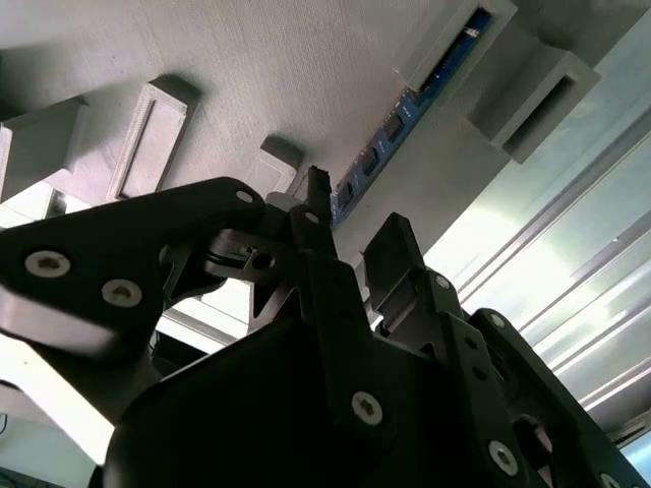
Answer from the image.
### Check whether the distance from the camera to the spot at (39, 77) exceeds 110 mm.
yes

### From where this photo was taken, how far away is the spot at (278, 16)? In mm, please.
about 141 mm

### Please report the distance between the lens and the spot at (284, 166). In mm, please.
about 159 mm

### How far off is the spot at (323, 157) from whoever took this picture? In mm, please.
about 168 mm

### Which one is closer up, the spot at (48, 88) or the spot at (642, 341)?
the spot at (48, 88)

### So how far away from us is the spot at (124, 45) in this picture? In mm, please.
about 148 mm

